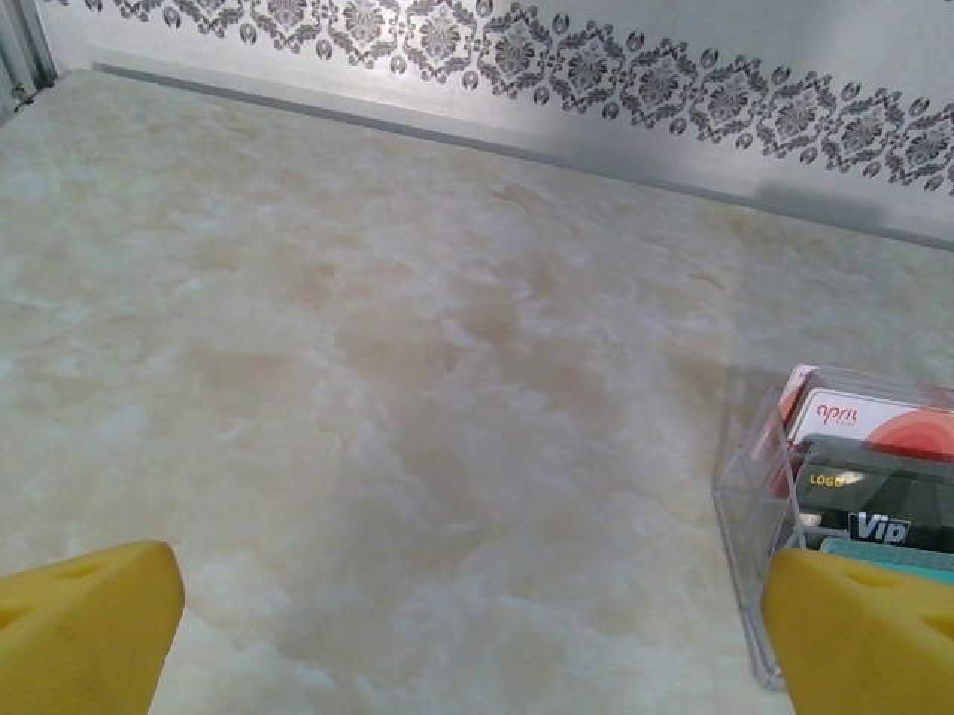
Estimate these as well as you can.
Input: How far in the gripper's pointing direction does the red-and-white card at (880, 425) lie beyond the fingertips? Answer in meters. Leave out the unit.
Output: 0.154
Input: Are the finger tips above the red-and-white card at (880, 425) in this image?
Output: no
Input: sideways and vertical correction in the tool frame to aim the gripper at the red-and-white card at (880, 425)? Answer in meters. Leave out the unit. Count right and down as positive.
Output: (0.184, 0.068)
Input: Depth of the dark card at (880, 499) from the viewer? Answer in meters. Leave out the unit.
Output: 0.254
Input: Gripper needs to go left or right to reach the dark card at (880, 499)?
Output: right
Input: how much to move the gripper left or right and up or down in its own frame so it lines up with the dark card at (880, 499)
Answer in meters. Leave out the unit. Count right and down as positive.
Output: (0.179, 0.094)
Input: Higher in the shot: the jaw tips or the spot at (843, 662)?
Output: the jaw tips
